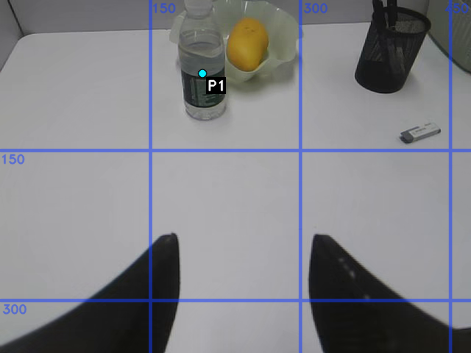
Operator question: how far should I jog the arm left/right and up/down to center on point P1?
1.8 in left, 0.6 in up
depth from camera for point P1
17.8 in
